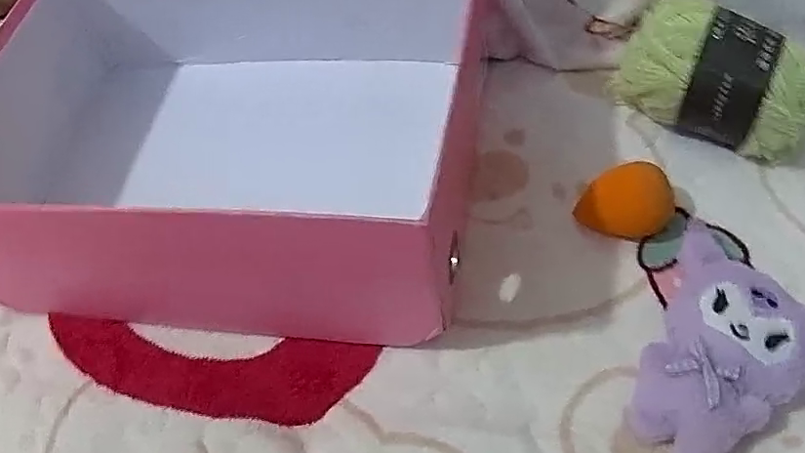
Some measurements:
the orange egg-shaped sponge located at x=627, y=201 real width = 51 millimeters
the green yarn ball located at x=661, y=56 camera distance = 378 millimeters
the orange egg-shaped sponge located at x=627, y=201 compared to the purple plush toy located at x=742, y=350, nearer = The purple plush toy
